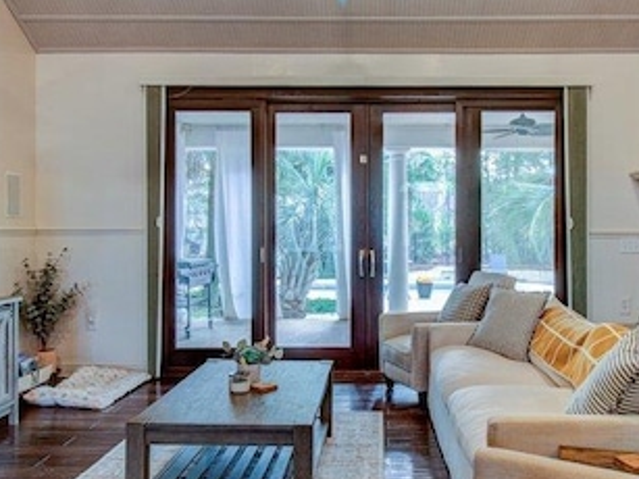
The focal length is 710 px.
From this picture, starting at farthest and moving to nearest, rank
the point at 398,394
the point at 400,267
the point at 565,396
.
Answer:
the point at 400,267
the point at 398,394
the point at 565,396

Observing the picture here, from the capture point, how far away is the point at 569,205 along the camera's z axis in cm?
593

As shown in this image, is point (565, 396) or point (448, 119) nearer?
point (565, 396)

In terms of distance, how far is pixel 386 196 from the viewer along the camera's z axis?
613cm

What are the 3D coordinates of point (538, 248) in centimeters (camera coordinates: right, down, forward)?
(187, 9, 606)

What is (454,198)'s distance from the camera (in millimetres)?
6079

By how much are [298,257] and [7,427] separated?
2688mm

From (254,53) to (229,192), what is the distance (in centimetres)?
119

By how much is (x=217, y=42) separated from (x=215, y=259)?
1818 millimetres

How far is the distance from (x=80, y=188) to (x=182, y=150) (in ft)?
3.01

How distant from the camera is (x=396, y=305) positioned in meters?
6.15

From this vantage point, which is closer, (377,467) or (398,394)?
(377,467)

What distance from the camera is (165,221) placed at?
6.08 metres

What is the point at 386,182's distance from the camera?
241 inches

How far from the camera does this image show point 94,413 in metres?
4.76

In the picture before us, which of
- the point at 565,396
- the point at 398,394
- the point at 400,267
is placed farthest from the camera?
the point at 400,267

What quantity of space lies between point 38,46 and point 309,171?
248 cm

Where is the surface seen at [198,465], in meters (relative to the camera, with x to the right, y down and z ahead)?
(-0.59, 1.10, 3.41)

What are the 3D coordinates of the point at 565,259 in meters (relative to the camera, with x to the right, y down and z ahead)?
(2.07, 0.17, 5.95)

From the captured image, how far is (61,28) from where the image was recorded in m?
5.82

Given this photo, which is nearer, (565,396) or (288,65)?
(565,396)

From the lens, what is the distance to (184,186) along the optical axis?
6.18m

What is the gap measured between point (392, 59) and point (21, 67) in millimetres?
3026
